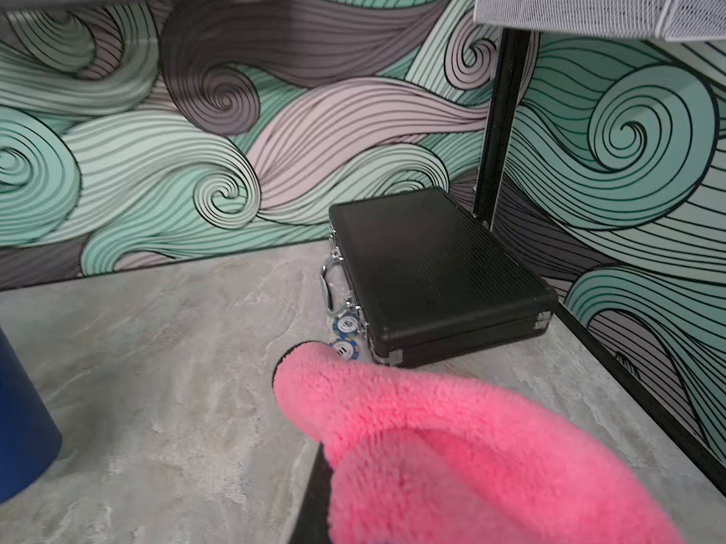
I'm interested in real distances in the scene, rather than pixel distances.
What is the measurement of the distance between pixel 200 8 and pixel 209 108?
0.380 ft

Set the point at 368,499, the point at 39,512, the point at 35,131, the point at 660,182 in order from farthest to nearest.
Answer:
the point at 35,131, the point at 660,182, the point at 39,512, the point at 368,499

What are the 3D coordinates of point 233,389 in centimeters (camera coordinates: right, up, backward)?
(-14.6, -12.3, -35.4)

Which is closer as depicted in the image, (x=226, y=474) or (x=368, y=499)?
(x=368, y=499)

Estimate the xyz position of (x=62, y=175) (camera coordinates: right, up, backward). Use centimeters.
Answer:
(-47.8, 14.3, -47.8)

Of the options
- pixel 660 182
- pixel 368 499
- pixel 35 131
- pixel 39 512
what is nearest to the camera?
pixel 368 499

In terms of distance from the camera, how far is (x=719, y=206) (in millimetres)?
304

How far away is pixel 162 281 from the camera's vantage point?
509 mm

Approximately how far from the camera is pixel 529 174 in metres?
0.52

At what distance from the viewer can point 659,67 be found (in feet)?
1.08

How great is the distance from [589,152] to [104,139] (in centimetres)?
68.4

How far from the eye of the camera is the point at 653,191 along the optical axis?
354 mm

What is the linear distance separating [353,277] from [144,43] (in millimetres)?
414

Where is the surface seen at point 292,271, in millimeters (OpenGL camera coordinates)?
(-117, 2, -523)

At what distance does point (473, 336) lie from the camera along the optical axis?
355 millimetres

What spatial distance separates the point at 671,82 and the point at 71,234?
32.83 inches

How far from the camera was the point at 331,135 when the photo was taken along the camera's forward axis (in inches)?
21.17

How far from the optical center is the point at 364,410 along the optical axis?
0.08 m

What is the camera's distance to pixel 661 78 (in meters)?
0.33

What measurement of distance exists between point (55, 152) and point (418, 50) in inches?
22.72

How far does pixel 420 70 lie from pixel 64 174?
587 mm

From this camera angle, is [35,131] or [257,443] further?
[35,131]

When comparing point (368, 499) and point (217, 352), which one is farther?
point (217, 352)
